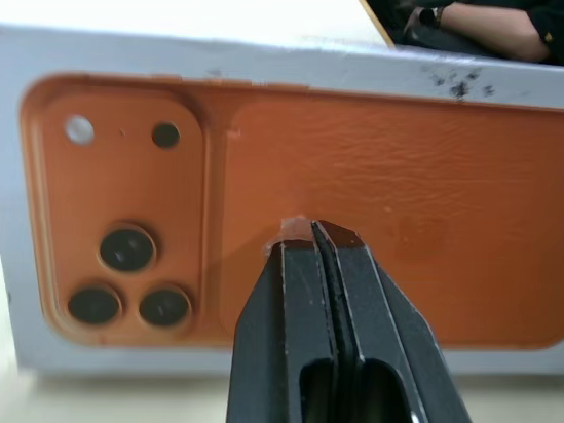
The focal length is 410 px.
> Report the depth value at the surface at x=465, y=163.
around 11.4cm
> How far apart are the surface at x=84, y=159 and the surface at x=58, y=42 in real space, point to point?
around 2.9cm
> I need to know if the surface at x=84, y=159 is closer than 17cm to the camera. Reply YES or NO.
YES
